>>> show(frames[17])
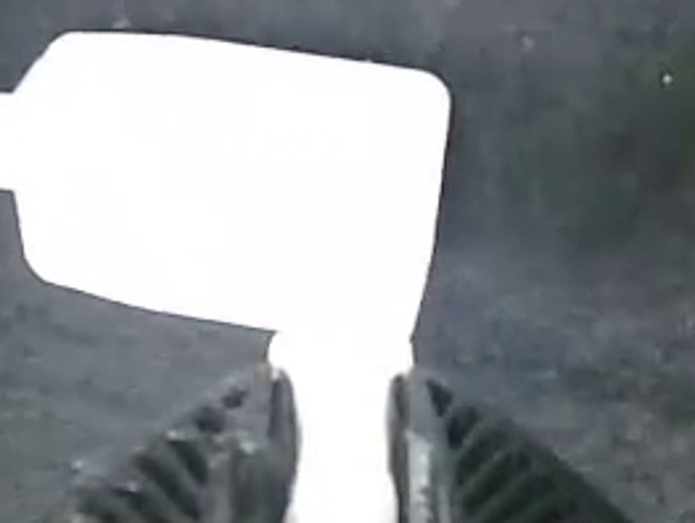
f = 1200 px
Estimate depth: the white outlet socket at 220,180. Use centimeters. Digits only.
13.8
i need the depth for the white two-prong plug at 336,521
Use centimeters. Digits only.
11.9
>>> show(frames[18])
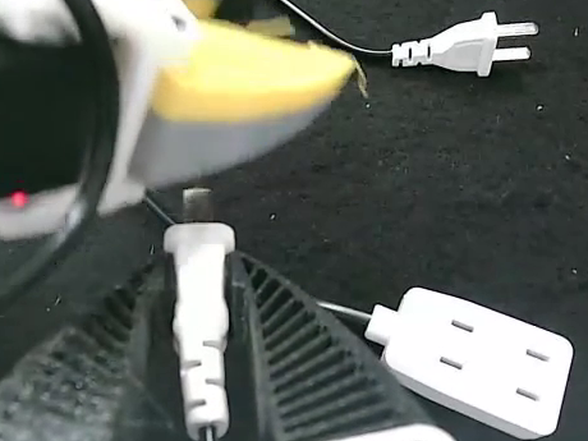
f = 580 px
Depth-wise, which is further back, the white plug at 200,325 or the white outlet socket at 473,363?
white outlet socket
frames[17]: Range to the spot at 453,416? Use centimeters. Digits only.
12.2
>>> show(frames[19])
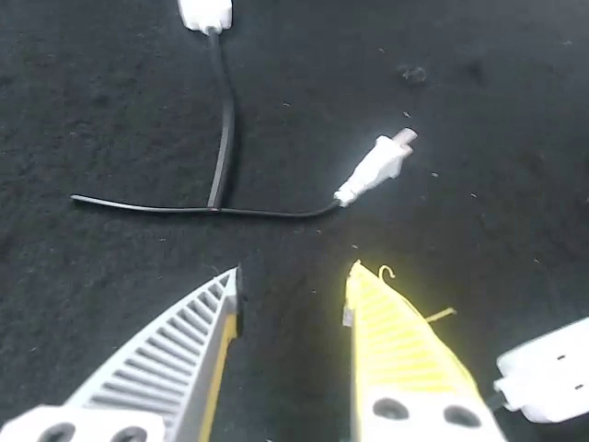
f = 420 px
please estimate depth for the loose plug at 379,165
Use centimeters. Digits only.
21.2
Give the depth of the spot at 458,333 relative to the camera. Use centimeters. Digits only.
18.9
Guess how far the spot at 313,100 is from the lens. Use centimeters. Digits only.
25.3
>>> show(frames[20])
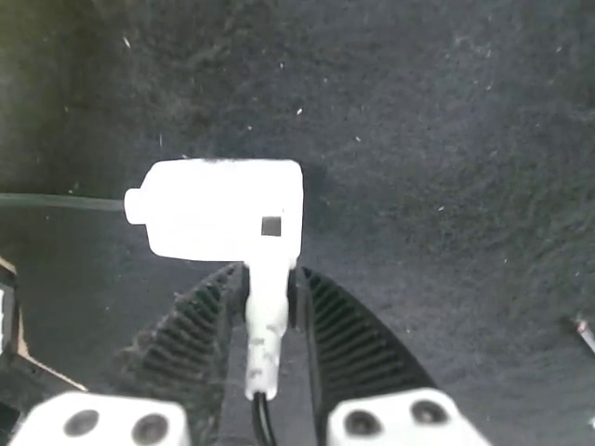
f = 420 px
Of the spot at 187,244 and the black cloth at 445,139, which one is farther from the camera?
spot at 187,244
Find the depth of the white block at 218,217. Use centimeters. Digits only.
13.3
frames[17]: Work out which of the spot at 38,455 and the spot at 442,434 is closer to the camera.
spot at 442,434
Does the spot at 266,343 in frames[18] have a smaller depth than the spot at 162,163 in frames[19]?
yes
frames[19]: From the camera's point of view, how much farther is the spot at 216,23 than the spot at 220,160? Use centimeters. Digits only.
4.2
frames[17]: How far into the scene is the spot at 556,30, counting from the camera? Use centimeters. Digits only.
13.9
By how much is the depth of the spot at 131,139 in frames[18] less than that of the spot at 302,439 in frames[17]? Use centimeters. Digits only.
3.1
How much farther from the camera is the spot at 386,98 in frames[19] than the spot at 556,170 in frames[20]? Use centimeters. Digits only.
14.2
